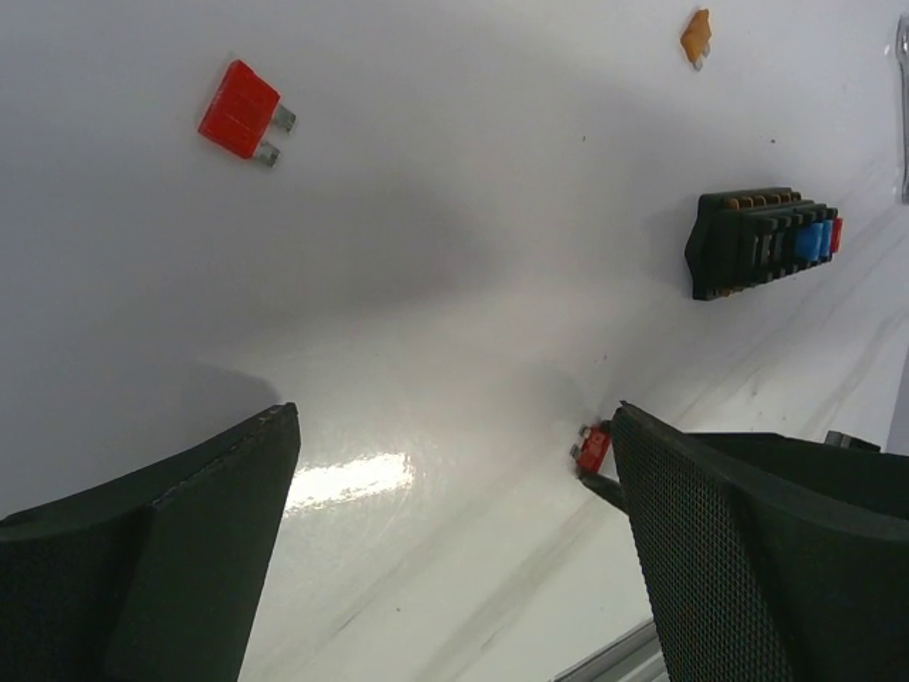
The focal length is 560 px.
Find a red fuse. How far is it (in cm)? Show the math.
Location: (245, 107)
Edges: (233, 153), (267, 84)
Size in the image = sqrt((267 - 233)**2 + (153 - 84)**2) = 77 px
Physical size ~ 1.8 cm
Distance from the camera = focal length * physical size / size in the image = 560 * 1.8 / 77 = 13.1 cm
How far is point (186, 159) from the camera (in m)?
0.127
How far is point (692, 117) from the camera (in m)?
0.253
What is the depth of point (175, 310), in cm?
13.1
